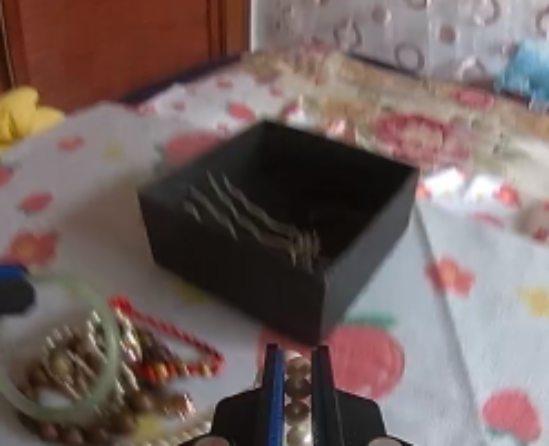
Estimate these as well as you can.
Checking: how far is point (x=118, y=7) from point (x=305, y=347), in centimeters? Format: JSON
{"estimate_cm": 108.7}
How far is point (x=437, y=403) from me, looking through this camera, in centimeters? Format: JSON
{"estimate_cm": 20.6}
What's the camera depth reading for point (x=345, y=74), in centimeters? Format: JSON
{"estimate_cm": 136.4}
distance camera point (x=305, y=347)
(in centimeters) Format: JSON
{"estimate_cm": 23.8}
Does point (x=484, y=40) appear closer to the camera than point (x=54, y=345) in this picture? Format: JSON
{"estimate": false}
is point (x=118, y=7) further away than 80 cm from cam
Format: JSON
{"estimate": true}
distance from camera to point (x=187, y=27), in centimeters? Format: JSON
{"estimate_cm": 126.2}
